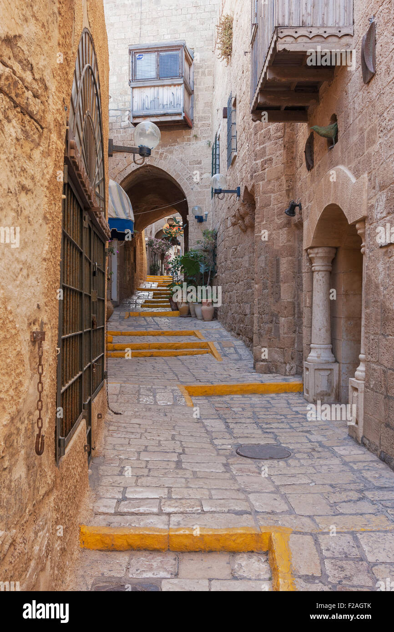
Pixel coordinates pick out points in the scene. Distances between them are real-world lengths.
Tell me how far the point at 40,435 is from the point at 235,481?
2117 millimetres

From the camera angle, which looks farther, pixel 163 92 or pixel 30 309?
pixel 163 92

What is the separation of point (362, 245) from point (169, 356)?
18.5 ft

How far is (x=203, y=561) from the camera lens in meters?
2.65

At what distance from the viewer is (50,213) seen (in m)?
2.02

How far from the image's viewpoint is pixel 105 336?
5363 millimetres

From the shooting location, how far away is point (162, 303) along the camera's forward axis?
55.3 ft

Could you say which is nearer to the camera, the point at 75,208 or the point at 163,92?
the point at 75,208

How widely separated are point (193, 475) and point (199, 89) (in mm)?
15171

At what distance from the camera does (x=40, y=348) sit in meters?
1.87

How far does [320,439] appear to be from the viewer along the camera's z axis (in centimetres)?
492

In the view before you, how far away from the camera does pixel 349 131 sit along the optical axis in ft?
16.4

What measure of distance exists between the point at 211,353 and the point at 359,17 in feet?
21.5

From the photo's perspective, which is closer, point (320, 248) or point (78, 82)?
point (78, 82)

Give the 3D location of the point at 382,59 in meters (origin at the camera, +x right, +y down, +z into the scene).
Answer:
(1.63, -2.25, 4.15)

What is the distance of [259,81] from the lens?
5.93 meters

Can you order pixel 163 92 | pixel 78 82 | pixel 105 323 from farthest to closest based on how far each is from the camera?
pixel 163 92 → pixel 105 323 → pixel 78 82

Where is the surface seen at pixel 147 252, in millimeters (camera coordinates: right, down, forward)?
(-2930, -3759, 27828)

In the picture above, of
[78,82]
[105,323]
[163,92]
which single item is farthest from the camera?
[163,92]

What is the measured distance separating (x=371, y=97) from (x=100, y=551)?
437 cm

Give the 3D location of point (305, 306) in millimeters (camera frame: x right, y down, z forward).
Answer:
(1613, -145, 7035)

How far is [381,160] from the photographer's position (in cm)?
419

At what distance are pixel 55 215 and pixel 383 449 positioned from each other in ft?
11.3
